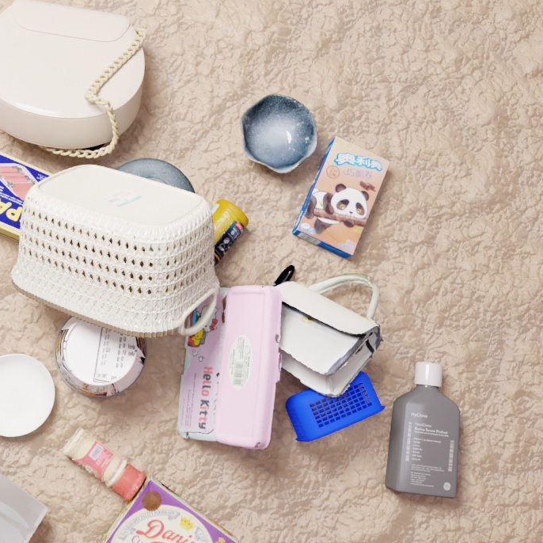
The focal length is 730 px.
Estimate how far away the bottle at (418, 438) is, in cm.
98.4
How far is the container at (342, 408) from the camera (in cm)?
95.0
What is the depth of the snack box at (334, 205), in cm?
102.3
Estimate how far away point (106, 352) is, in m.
0.848
